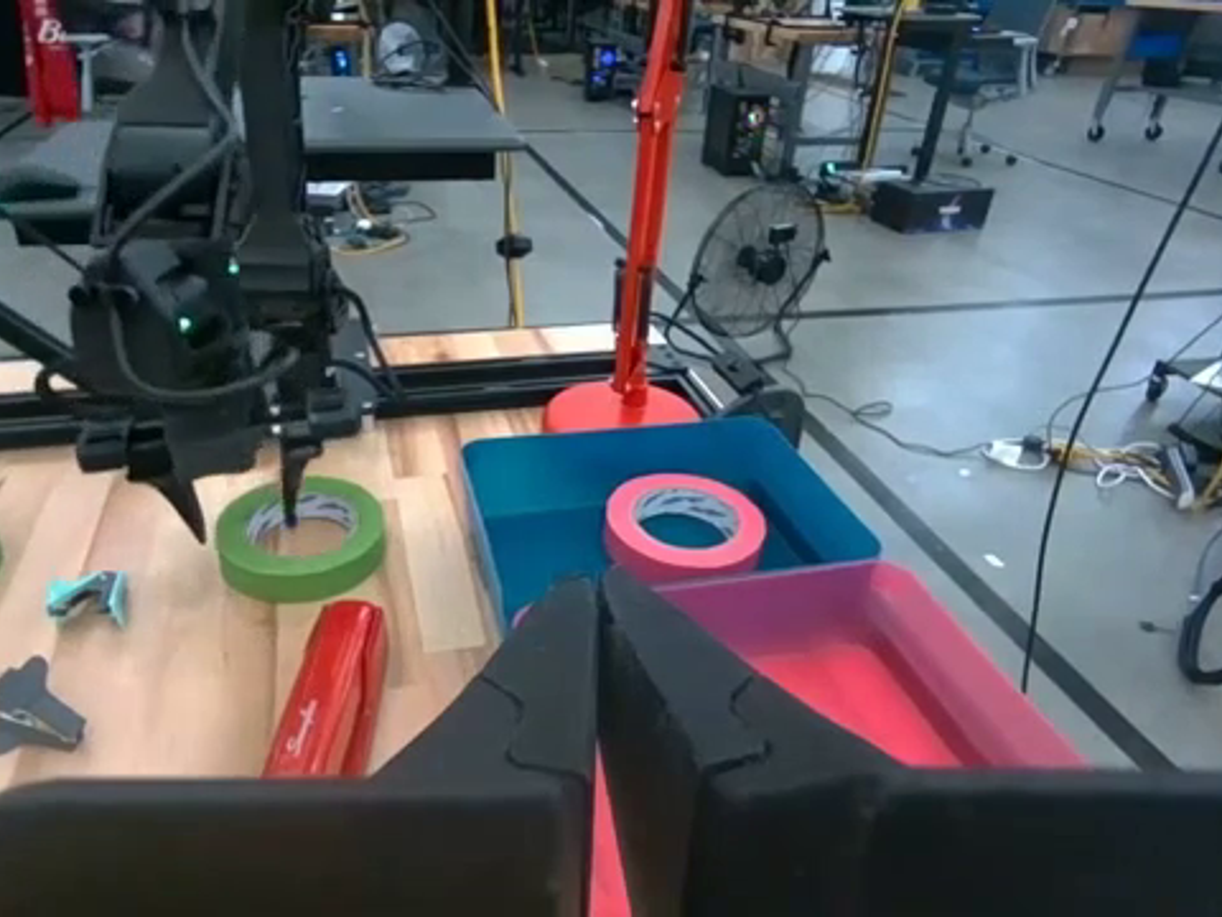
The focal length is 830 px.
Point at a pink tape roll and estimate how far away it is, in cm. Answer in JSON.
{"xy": [658, 495], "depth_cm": 64.7}
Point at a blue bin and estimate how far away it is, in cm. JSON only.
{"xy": [543, 480], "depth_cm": 65.2}
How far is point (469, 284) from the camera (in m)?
3.330
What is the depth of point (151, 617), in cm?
55.0
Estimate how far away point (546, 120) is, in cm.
556.1
